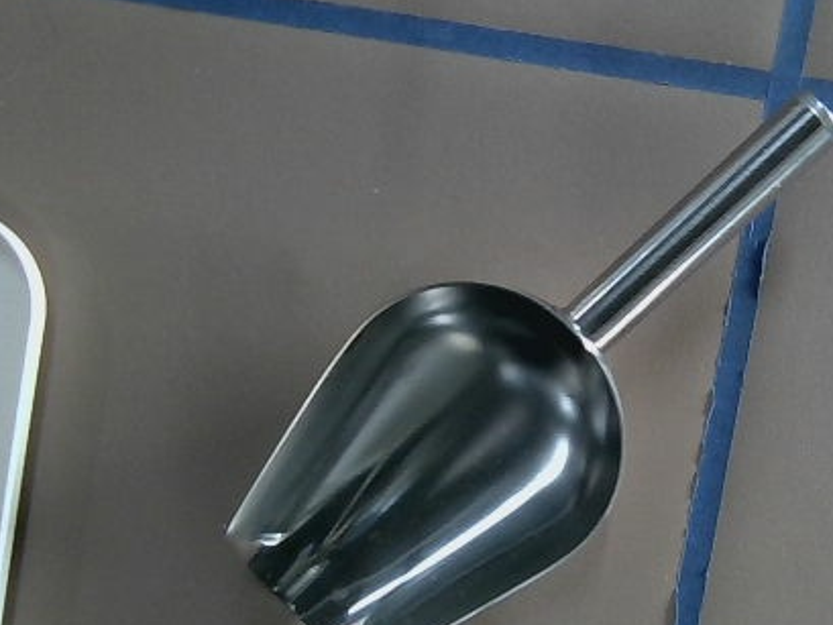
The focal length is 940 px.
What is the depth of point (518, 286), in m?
0.329
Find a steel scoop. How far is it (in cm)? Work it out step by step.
Pixel: (447, 461)
Edges: (291, 605), (820, 104)
Apparent size = sqrt((820 - 291)^2 + (605 - 104)^2) = 729 px
True size: about 23.5 cm
Depth = focal length * true size / apparent size = 940 * 23.5 / 729 = 30.3 cm
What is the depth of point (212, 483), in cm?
33.9
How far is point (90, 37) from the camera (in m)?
0.331
